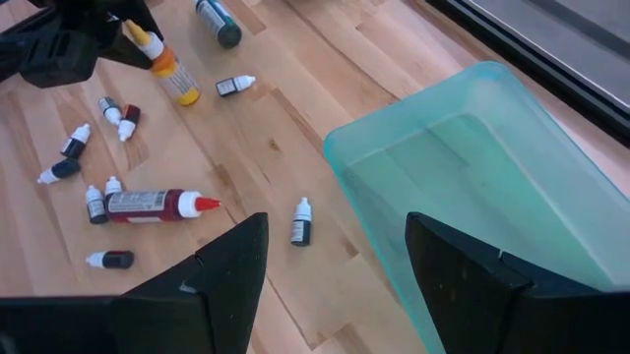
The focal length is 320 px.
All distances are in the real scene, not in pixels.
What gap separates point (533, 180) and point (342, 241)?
7.85 inches

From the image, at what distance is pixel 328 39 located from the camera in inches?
16.74

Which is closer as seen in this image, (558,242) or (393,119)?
(558,242)

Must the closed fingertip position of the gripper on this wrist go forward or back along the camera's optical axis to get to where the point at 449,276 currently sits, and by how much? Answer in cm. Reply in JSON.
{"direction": "back", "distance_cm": 2.6}

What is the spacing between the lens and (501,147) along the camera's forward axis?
33.4cm

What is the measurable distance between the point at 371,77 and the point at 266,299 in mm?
280

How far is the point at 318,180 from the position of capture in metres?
0.349

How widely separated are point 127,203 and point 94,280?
0.094 m

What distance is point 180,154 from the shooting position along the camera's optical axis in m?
0.388

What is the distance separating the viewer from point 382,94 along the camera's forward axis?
38.0 cm

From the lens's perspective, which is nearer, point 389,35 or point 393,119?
point 393,119

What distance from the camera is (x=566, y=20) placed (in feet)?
4.779

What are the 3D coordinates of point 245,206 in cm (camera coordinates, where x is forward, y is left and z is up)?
(35.0, 7.5, -3.2)

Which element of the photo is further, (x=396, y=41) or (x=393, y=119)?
(x=396, y=41)

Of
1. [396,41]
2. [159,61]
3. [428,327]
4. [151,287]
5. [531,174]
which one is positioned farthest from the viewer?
[396,41]

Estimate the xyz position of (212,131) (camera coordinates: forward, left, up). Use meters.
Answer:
(0.395, 0.126, 0.056)

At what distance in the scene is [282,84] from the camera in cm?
40.8

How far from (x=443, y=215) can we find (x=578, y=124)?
178mm

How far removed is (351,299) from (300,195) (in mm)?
117

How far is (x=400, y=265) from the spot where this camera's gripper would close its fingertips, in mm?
217

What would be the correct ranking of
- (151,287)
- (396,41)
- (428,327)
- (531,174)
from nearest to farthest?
1. (151,287)
2. (428,327)
3. (531,174)
4. (396,41)

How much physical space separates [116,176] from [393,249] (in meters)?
0.337

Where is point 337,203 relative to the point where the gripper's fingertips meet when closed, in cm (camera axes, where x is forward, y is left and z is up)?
(22.7, -1.3, -0.9)

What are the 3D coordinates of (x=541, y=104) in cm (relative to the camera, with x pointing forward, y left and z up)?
(34.8, -25.0, 7.9)

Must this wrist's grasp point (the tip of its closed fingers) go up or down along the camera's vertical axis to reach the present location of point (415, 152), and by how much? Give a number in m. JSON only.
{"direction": "up", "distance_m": 0.044}

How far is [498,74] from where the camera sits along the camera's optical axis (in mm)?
363

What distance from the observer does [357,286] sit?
30.2 centimetres
